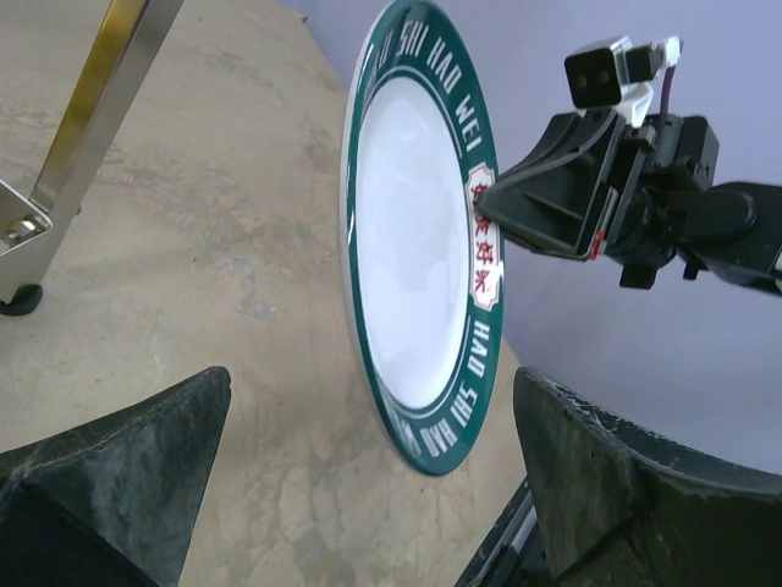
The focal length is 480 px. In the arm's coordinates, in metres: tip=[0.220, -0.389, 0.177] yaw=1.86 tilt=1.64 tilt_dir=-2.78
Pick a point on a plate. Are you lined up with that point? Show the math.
Plate: pixel (422, 259)
Where the gripper would land if it went straight down: (153, 533)
Gap right in the image ≈ 0.030 m
Gap up in the image ≈ 0.089 m
Image right, in the arm's axes = (cos(yaw), sin(yaw)) = (cos(1.86), sin(1.86)) = (-0.285, 0.958)
Image up, in the arm's axes = (-sin(yaw), cos(yaw)) = (-0.958, -0.285)
Move = gap right × image right + gap up × image up = 0.030 × (-0.285, 0.958) + 0.089 × (-0.958, -0.285) = (-0.094, 0.003) m
Goal = tip + move = (0.220, -0.389) + (-0.094, 0.003) = (0.126, -0.386) m
Distance to move = √((-0.094)² + 0.003²) = 0.094 m
Lined up (within 0.02 m)? 0.094 ≥ 0.02, so no
